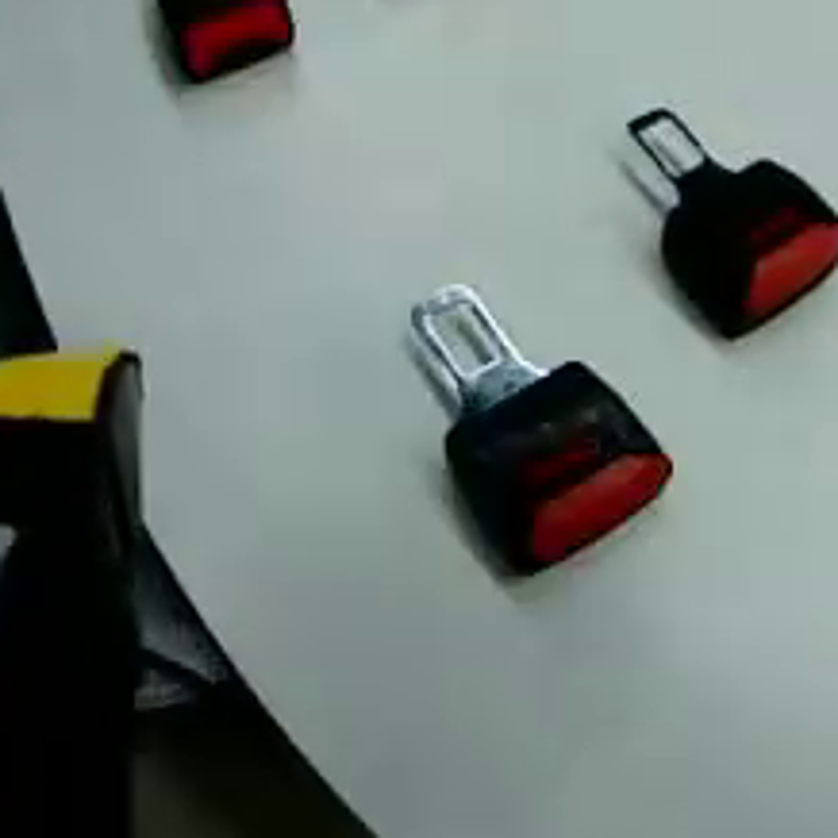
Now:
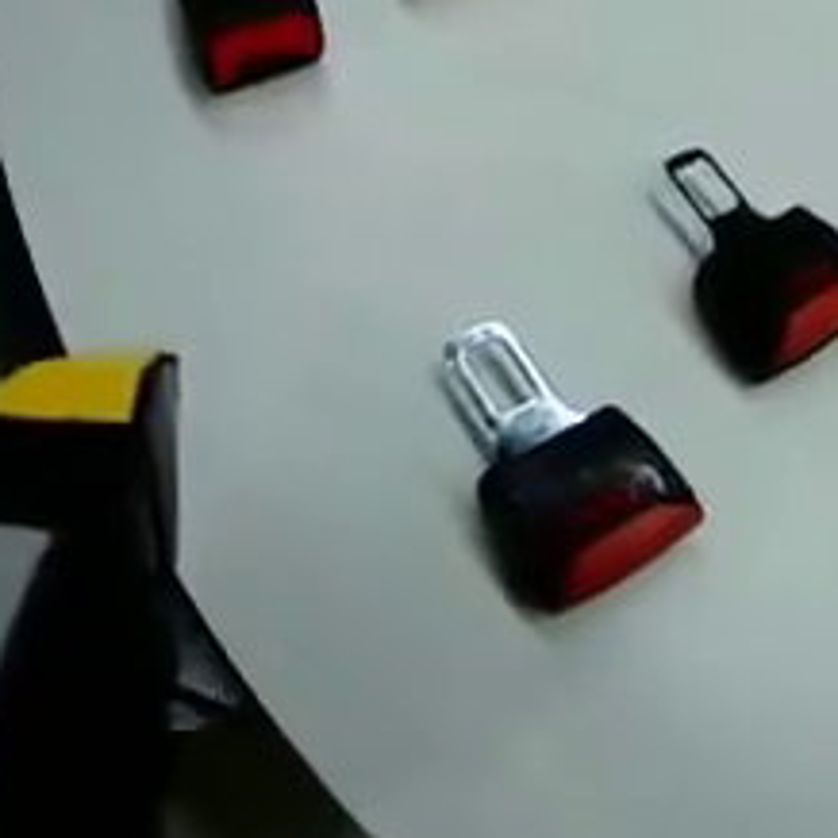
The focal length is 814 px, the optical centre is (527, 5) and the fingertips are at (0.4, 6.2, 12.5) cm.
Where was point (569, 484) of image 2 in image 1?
[533, 439]
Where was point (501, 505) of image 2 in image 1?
[468, 463]
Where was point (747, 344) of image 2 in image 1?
[718, 297]
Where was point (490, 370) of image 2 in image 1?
[456, 332]
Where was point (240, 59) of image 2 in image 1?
[213, 49]
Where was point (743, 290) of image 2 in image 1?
[709, 243]
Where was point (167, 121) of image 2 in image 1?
[146, 112]
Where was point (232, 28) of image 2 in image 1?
[206, 20]
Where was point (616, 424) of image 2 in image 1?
[580, 379]
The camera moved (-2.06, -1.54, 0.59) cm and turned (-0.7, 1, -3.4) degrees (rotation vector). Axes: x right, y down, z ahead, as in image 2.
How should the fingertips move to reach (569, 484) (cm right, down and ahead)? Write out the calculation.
Match in image 1: (533, 439)
Lens distortion: too large to triangulate
Depth ~ 18.8 cm
Right of the camera ~ 1.1 cm
Down from the camera ~ 12.7 cm
Offset = (right, down, depth) - fingertips = (1.1, 12.7, 18.8) - (0.4, 6.2, 12.5) = (0.7, 6.5, 6.3) cm
Would the fingertips close on that exact spot? no
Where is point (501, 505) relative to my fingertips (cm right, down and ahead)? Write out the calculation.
Match in image 1: (468, 463)
Lens distortion: too large to triangulate
Depth ~ 18.9 cm
Right of the camera ~ -0.7 cm
Down from the camera ~ 13.5 cm
Offset = (right, down, depth) - fingertips = (-0.7, 13.5, 18.9) - (0.4, 6.2, 12.5) = (-1.1, 7.3, 6.4) cm
Would the fingertips close on that exact spot? no
